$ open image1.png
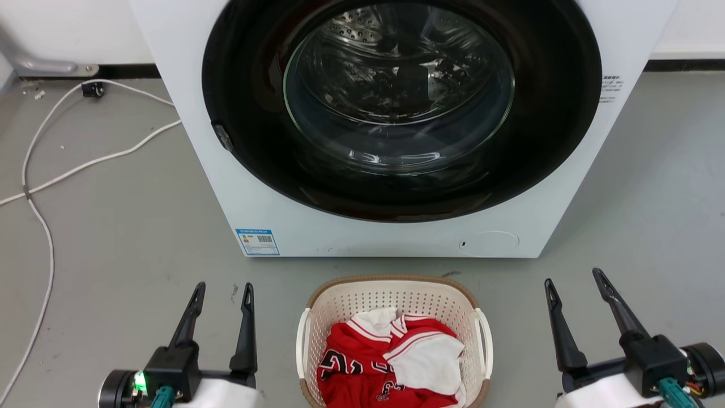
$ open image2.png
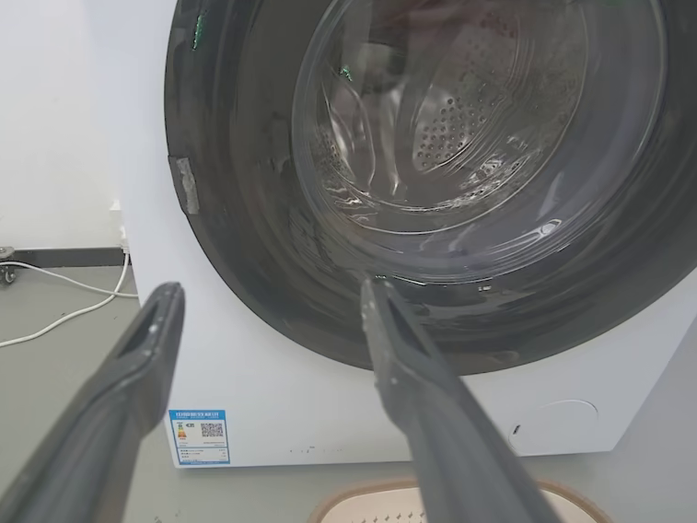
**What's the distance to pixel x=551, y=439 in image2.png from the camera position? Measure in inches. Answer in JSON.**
{"result_in": 25.7}

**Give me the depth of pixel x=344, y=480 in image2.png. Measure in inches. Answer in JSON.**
{"result_in": 24.7}

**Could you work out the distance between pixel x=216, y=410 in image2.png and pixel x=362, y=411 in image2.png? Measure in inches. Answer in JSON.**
{"result_in": 7.0}

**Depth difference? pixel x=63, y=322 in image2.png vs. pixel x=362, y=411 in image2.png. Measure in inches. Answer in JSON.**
{"result_in": 12.3}

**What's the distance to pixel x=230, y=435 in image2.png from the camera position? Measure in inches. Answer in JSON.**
{"result_in": 22.1}

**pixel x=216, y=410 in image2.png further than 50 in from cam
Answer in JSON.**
{"result": false}

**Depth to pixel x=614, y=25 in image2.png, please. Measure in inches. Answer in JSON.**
{"result_in": 15.0}

